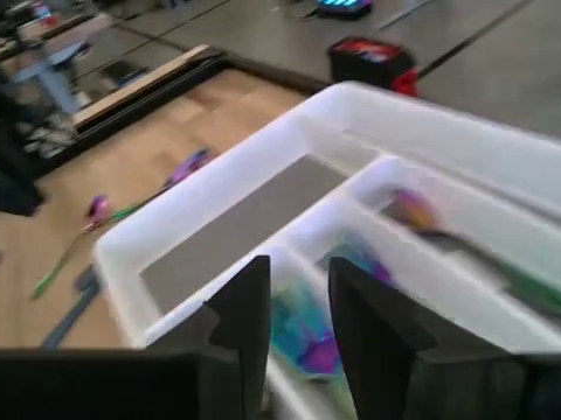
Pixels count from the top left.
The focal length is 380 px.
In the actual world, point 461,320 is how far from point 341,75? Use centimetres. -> Around 207 cm, point to point.
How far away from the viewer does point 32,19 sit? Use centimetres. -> 202 cm, roughly.
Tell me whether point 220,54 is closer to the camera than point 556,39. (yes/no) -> Yes
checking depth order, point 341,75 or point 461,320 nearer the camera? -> It's point 461,320.
